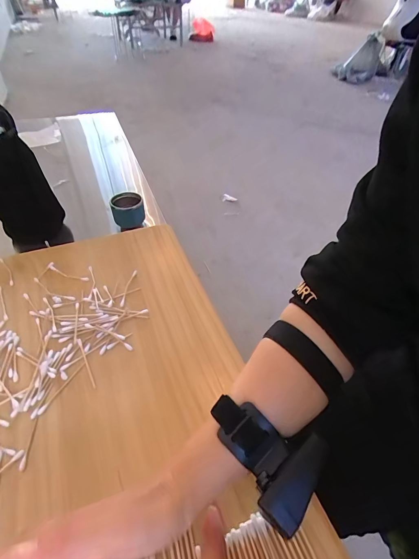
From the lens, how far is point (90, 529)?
0.187 meters

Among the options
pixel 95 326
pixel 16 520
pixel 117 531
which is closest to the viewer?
pixel 117 531

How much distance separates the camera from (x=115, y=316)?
1.362ft

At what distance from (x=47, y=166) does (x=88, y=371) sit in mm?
851

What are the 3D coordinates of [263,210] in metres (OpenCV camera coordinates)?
(0.288, -0.369, 1.665)

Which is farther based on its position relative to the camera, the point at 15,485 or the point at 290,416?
the point at 15,485

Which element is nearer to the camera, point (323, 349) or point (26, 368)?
point (323, 349)

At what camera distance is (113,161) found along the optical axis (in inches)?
44.52

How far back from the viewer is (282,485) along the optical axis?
0.229m

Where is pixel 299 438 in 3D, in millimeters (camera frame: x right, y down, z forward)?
(72, 127, 250)

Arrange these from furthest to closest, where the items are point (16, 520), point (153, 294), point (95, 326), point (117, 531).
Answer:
point (153, 294) → point (95, 326) → point (16, 520) → point (117, 531)

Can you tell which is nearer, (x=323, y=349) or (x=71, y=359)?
(x=323, y=349)

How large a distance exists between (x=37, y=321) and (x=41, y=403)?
4.68 inches

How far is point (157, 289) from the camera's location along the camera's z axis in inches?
18.23

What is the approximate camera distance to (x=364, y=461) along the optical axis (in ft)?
0.996

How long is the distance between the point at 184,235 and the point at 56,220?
3.936 feet

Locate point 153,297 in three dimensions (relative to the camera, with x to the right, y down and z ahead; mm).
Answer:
(-81, 26, 452)

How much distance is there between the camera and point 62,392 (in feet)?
1.125

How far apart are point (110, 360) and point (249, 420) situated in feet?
0.675

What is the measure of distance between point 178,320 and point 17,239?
1.365 ft

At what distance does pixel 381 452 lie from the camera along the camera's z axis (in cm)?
30.1

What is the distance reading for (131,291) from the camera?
45.0cm

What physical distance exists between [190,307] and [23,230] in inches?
15.76
